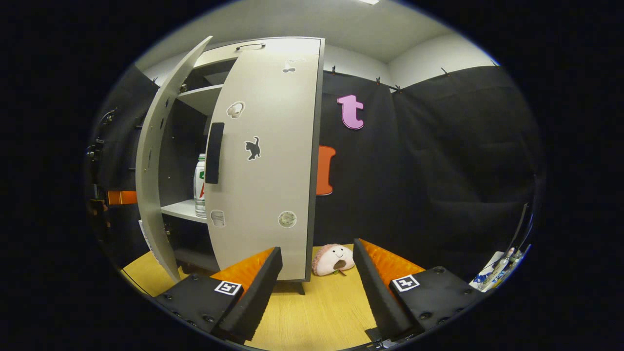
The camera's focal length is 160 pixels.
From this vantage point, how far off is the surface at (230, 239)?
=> around 34 cm
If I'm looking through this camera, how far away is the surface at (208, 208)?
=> around 33 cm
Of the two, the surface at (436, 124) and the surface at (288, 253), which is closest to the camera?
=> the surface at (288, 253)
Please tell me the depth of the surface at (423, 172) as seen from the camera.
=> around 83 cm
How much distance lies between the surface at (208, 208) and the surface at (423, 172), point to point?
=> around 111 cm
